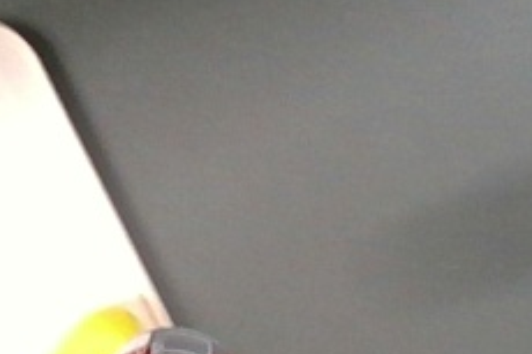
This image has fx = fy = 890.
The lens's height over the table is 46.5 cm.
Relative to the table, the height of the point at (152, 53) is 0.0 cm.
